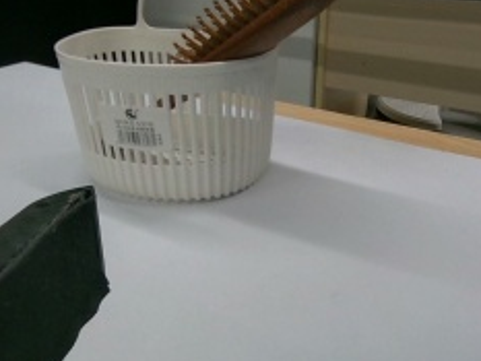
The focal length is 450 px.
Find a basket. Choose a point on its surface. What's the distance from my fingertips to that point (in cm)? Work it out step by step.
Where the fingertips would meet: at (302, 201), depth ≈ 11.2 cm
Basket: at (172, 118), depth ≈ 28.5 cm
Ahead = object depth - fingertip depth = 28.5 - 11.2 = 17.3 cm
Right of the fingertips ≈ -6.9 cm
Down from the fingertips ≈ -4.2 cm
Straight-line distance = √(ahead² + right² + down²) = √(17.3² + (-6.9)² + (-4.2)²) = 19.1 cm
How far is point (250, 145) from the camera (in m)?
0.326
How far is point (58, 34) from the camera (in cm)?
153.4
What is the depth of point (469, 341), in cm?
21.1
